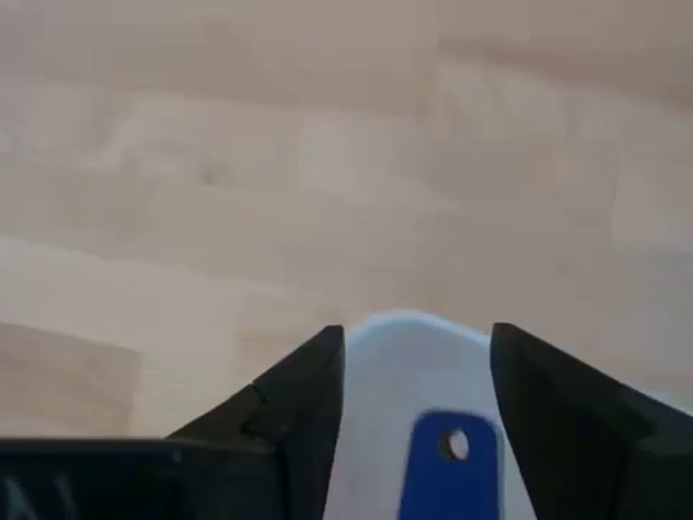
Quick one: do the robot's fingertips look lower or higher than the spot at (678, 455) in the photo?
Higher.
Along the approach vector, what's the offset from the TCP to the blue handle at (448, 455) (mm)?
68 mm forward.
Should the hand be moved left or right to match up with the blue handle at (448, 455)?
Right.
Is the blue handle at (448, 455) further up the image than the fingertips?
No.
